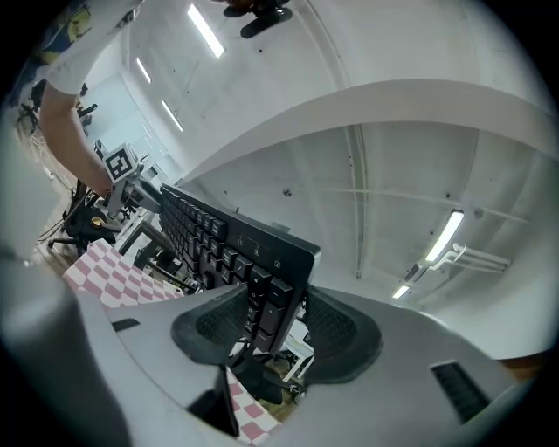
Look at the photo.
In terms of distance from the camera, does the spot at pixel (355, 224) exceed the spot at pixel (390, 200)? Answer yes or no.
Yes.

Would the spot at pixel (343, 217) be more than 200 cm from the camera in this shot? Answer yes or no.
Yes.

Need depth of the spot at pixel (269, 170) from the camera. Answer in a sentence.
From the viewpoint of this photo, the spot at pixel (269, 170) is 359 cm away.

Range to the spot at pixel (352, 222)? Answer in a sentence.
The depth at the spot at pixel (352, 222) is 312 cm.

Nearer to camera: the spot at pixel (364, 146), or the spot at pixel (314, 140)? Answer in a sentence.
Of the spot at pixel (364, 146) and the spot at pixel (314, 140), the shallower in depth is the spot at pixel (364, 146).

Length of the straight line joining the spot at pixel (390, 200) and the spot at pixel (352, 222)? Answer in a sentence.
A straight line from the spot at pixel (390, 200) to the spot at pixel (352, 222) would be 119 cm long.

Straight-line distance, the spot at pixel (314, 140) to the spot at pixel (364, 146)? Answer in a sentence.
The real-world distance between the spot at pixel (314, 140) and the spot at pixel (364, 146) is approximately 94 cm.

